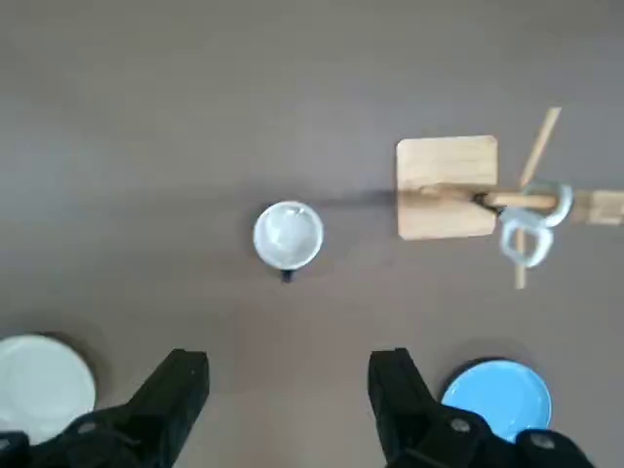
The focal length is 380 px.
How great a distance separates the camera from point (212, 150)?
0.598 meters

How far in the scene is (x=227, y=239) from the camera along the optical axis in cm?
62.0

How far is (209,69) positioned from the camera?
57.9 cm

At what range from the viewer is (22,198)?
0.603 metres

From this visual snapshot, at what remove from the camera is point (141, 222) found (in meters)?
0.613

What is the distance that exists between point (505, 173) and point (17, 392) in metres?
0.908

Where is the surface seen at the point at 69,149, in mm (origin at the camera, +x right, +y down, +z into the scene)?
(-389, -140, 593)

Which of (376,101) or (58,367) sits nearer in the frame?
(376,101)

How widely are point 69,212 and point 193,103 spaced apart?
26.9 cm

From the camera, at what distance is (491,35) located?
22.74 inches

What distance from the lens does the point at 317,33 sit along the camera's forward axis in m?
0.573

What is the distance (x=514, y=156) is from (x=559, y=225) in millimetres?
142

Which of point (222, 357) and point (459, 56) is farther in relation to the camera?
point (222, 357)

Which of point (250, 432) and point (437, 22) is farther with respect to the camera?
point (250, 432)

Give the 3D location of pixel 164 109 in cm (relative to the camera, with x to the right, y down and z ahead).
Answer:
(-23.6, -20.1, 58.6)

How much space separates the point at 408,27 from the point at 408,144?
17.7cm

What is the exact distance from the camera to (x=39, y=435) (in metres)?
0.659
